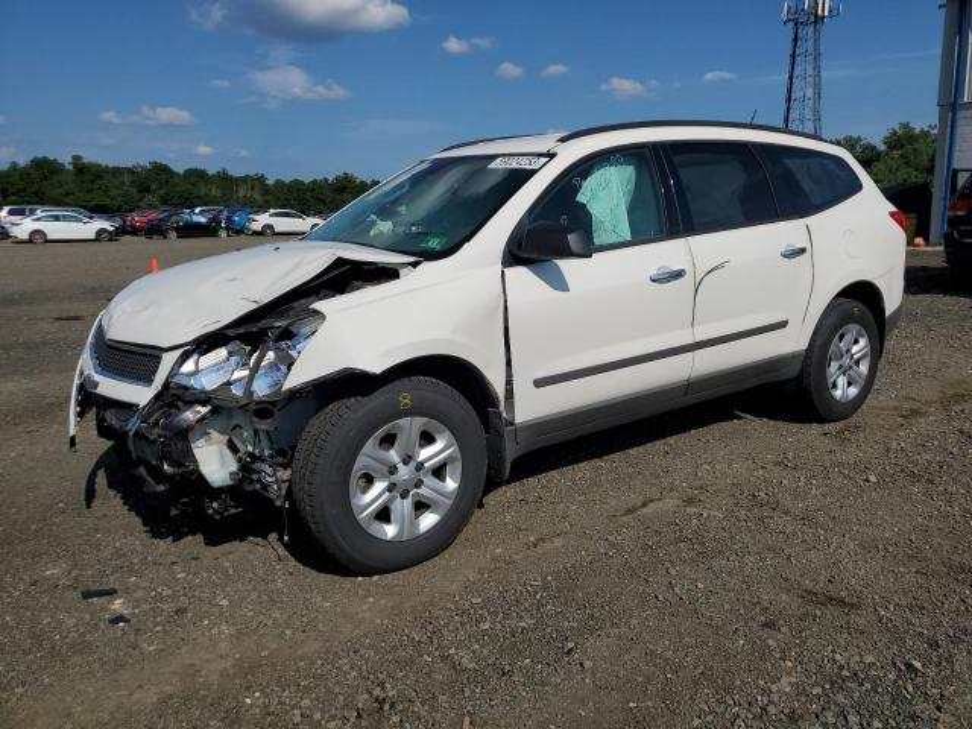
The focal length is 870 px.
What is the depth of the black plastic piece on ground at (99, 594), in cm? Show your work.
Opposite edges: (80, 595), (118, 591)
Physical size ≈ 16.0 cm
Size in the image = √((118 - 80)² + (595 - 591)²) = 38 px
Distance = focal length · physical size / size in the image = 870 · 16.0 / 38 = 366.3 cm
